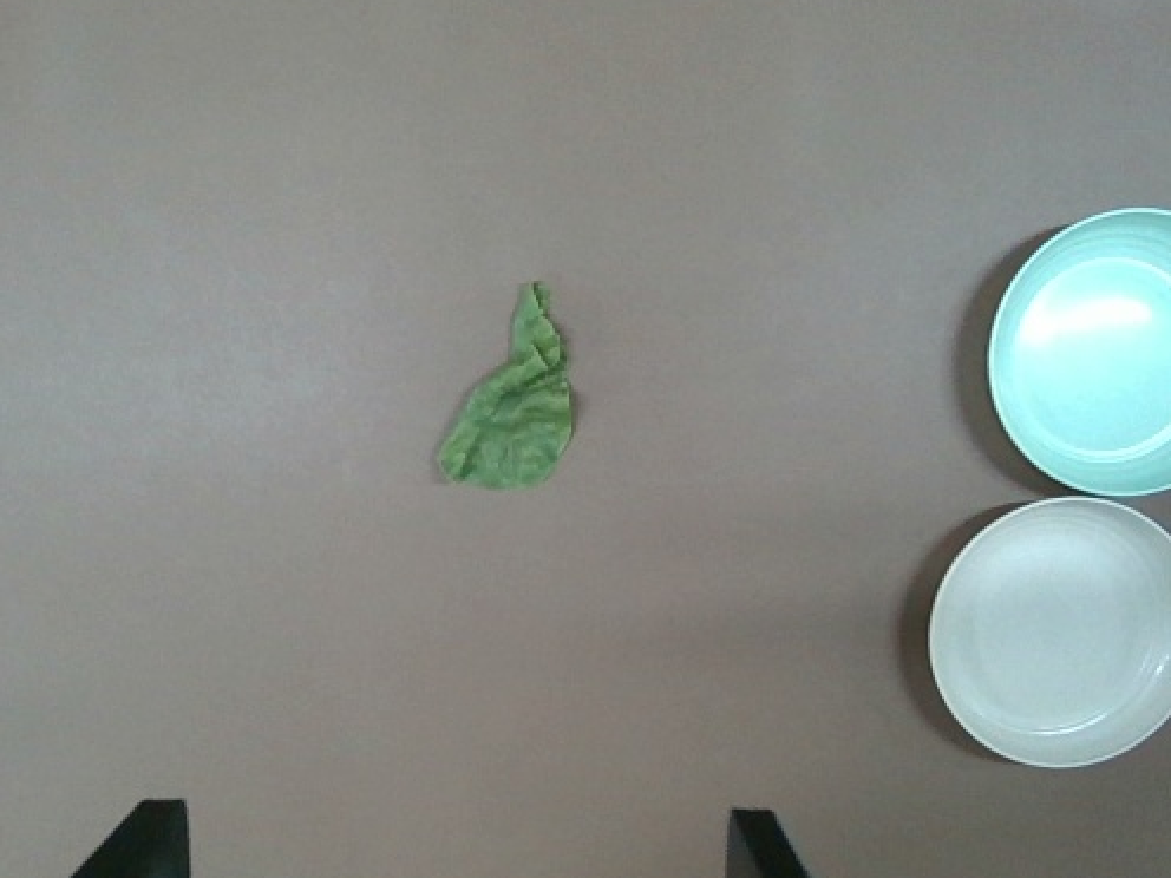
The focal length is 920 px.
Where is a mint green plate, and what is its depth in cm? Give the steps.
Position in the image: (1127, 350)
Edges: (1127, 211), (1127, 494)
Size in pixels = 494 - 211 = 283 px
Physical size ≈ 19.7 cm
Distance from the camera = focal length * physical size / size in pixels = 920 * 19.7 / 283 = 64.0 cm
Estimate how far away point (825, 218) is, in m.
0.648
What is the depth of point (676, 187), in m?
0.646
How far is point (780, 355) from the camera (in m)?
0.657
